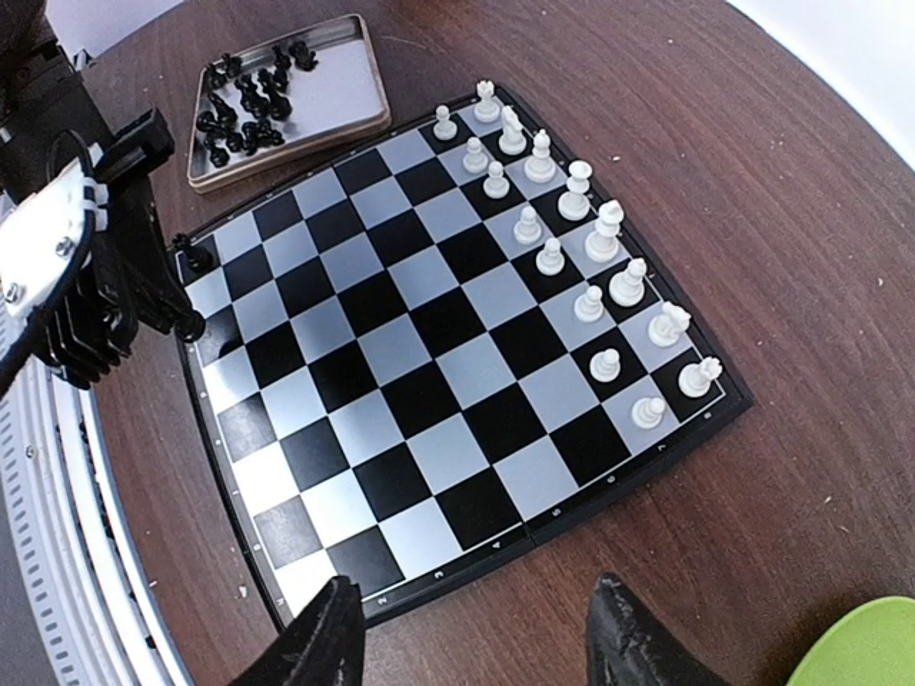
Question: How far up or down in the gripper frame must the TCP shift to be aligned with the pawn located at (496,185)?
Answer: 5.9 centimetres up.

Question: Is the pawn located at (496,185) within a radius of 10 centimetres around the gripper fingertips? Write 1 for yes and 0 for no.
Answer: 0

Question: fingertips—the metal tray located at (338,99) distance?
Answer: About 38.2 centimetres.

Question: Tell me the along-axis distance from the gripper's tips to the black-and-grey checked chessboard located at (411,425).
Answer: Approximately 14.3 centimetres.

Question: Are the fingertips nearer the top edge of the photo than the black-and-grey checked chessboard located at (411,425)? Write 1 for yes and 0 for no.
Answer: 0.

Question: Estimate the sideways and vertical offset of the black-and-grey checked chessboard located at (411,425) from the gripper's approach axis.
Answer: 3.0 centimetres to the left; 5.1 centimetres down.

